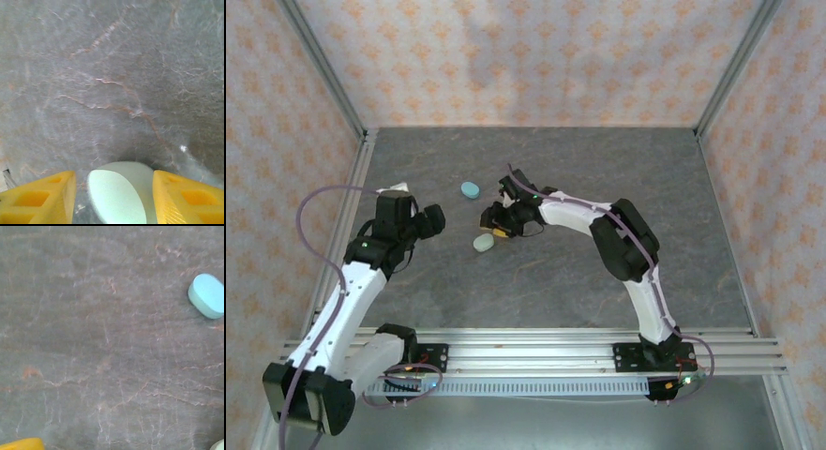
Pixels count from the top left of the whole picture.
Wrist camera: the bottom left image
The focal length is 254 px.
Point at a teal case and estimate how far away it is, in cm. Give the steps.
Pixel: (211, 295)
Edges: (197, 309), (222, 283)
Apparent size = √((222 − 197)² + (309 − 283)²) = 36 px
Real size ≈ 4.5 cm
Depth = focal length × real size / apparent size = 254 × 4.5 / 36 = 31.8 cm
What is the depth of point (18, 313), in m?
0.278
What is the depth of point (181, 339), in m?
0.312
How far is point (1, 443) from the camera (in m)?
0.234
